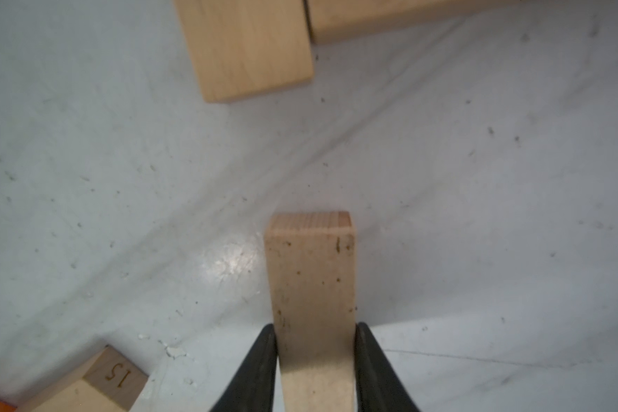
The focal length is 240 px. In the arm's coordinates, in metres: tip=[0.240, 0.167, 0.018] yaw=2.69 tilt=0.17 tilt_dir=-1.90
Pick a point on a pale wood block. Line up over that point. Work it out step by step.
Pale wood block: at (309, 242)
Spot straight below the gripper: (317, 336)
Offset right in the image ≈ -0.003 m
Offset up in the image ≈ 0.044 m
Image right, in the arm's axes = (cos(yaw), sin(yaw)) = (cos(2.69), sin(2.69)) = (-0.900, 0.436)
Image up, in the arm's axes = (-sin(yaw), cos(yaw)) = (-0.436, -0.900)
Move = offset right × image right + offset up × image up = -0.003 × (-0.900, 0.436) + 0.044 × (-0.436, -0.900) = (-0.016, -0.041) m
Target = tip + move = (0.240, 0.167) + (-0.016, -0.041) = (0.224, 0.126) m
Length of the move = √((-0.016)² + (-0.041)²) = 0.044 m
Lined up before the move (within 0.02 m)? 0.044 ≥ 0.02, so no
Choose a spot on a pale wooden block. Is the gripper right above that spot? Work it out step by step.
Pale wooden block: at (105, 384)
Spot straight below the gripper: (317, 336)
Offset right in the image ≈ -0.089 m
Offset up in the image ≈ -0.022 m
Image right, in the arm's axes = (cos(yaw), sin(yaw)) = (cos(2.69), sin(2.69)) = (-0.900, 0.436)
Image up, in the arm's axes = (-sin(yaw), cos(yaw)) = (-0.436, -0.900)
Move = offset right × image right + offset up × image up = -0.089 × (-0.900, 0.436) + (-0.022) × (-0.436, -0.900) = (0.090, -0.019) m
Target = tip + move = (0.240, 0.167) + (0.090, -0.019) = (0.330, 0.148) m
Length of the move = √(0.090² + (-0.019)²) = 0.092 m
Lined up (within 0.02 m)? 0.092 ≥ 0.02, so no
